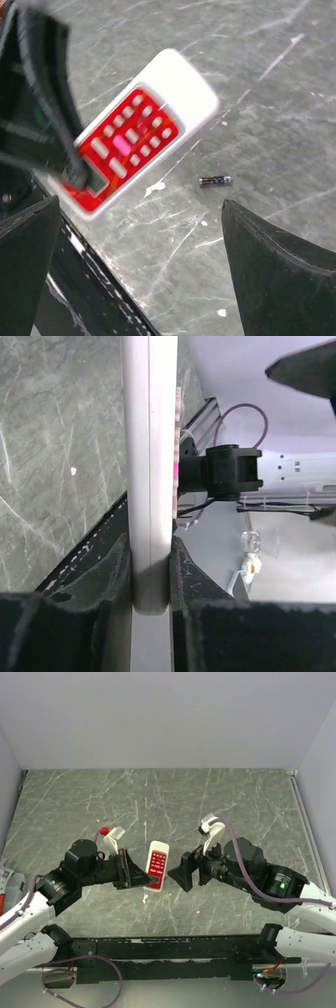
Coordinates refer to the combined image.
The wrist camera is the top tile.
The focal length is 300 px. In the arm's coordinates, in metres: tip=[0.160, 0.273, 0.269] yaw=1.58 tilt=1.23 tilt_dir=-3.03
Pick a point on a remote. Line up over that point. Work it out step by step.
Remote: at (136, 143)
Going straight down, the gripper lands at: (207, 248)
Gap right in the picture ~ -0.017 m
Gap up in the picture ~ 0.051 m
Picture right, in the arm's axes = (cos(yaw), sin(yaw)) = (cos(1.58), sin(1.58)) = (-0.009, 1.000)
Picture up, in the arm's axes = (-sin(yaw), cos(yaw)) = (-1.000, -0.009)
Move = gap right * picture right + gap up * picture up = -0.017 * (-0.009, 1.000) + 0.051 * (-1.000, -0.009) = (-0.051, -0.017) m
Target = tip + move = (0.160, 0.273) + (-0.051, -0.017) = (0.109, 0.256) m
Distance to move = sqrt((-0.051)**2 + (-0.017)**2) = 0.054 m
Lined up already (within 0.02 m)? 0.054 >= 0.02, so no
